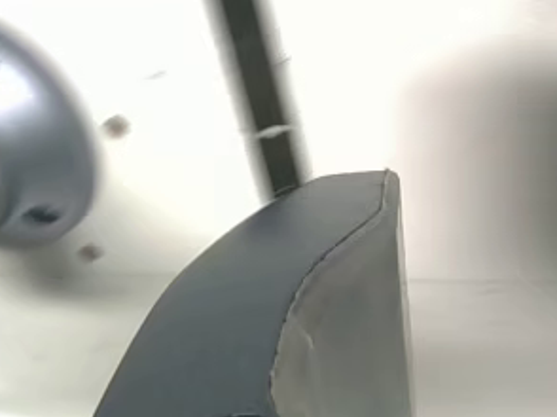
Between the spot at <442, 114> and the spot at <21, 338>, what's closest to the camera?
spot at <442, 114>
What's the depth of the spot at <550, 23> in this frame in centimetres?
22.1
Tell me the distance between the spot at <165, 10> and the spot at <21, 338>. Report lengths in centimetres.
20.4
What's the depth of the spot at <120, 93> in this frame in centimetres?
28.6
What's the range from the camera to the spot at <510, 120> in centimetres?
24.2
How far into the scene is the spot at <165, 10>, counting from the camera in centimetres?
26.1
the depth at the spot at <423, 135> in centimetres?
25.5
